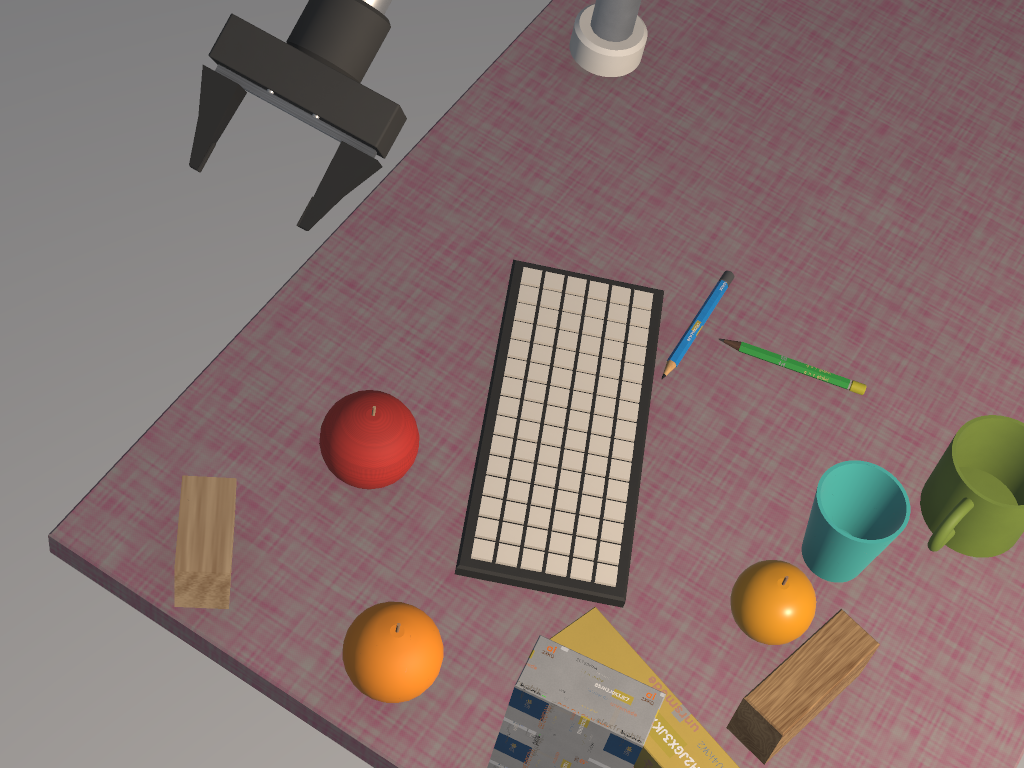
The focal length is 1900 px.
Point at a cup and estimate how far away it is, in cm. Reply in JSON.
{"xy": [858, 514], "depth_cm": 148.2}
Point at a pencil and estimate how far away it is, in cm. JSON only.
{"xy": [698, 322], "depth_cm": 158.9}
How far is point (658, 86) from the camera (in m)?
1.749
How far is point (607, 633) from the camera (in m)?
1.380
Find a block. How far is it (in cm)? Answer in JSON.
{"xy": [205, 542], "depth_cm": 135.5}
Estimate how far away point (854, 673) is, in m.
1.399
